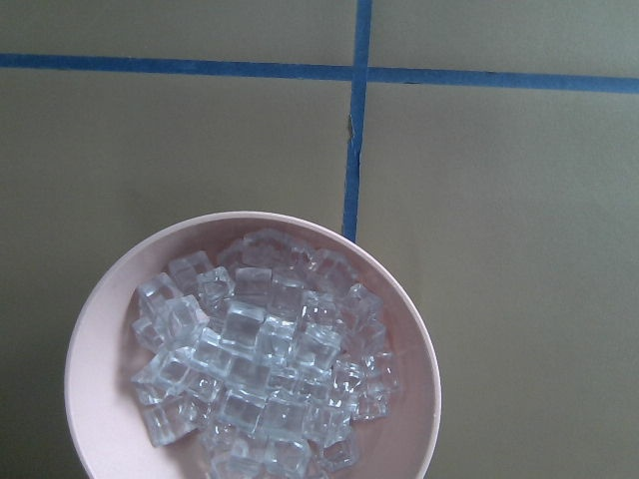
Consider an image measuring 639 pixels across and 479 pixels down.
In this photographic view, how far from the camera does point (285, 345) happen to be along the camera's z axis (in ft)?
0.917

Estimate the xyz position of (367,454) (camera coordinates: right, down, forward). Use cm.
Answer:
(3.1, 14.0, 29.9)

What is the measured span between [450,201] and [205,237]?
0.560ft

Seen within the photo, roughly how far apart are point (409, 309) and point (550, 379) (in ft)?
0.560

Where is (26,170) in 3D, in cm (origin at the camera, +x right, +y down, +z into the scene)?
(-21.8, -5.0, 34.2)

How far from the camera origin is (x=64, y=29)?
331mm

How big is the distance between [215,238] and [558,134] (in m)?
0.242

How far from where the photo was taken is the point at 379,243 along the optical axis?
33.2 centimetres

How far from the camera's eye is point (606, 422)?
33.5 centimetres

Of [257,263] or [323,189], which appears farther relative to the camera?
[323,189]

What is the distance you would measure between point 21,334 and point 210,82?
0.240 meters

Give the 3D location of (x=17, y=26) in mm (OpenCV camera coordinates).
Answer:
(-220, -154, 333)

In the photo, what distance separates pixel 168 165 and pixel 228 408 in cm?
17.5

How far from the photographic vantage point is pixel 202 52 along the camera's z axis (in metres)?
0.327

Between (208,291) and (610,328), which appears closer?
(208,291)

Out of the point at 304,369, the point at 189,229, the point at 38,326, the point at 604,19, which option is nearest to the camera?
the point at 189,229

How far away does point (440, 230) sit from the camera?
32.9cm

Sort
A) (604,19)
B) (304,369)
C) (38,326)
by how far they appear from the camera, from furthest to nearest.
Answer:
(38,326) → (604,19) → (304,369)

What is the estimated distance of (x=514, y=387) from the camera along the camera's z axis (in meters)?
0.336

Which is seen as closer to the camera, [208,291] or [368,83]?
[208,291]

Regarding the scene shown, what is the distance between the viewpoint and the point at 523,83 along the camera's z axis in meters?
0.316

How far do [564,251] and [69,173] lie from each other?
36.2 centimetres

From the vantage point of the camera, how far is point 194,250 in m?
0.292
